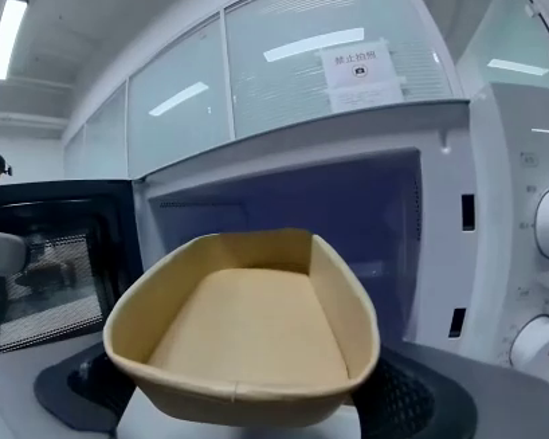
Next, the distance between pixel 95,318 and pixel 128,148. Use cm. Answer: 175.3
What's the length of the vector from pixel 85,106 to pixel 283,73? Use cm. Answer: 268.0
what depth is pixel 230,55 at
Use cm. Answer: 101.4
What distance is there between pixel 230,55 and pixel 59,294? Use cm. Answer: 137.0
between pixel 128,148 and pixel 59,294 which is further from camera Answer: pixel 128,148
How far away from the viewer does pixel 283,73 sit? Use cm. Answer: 92.2
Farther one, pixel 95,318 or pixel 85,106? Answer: pixel 85,106
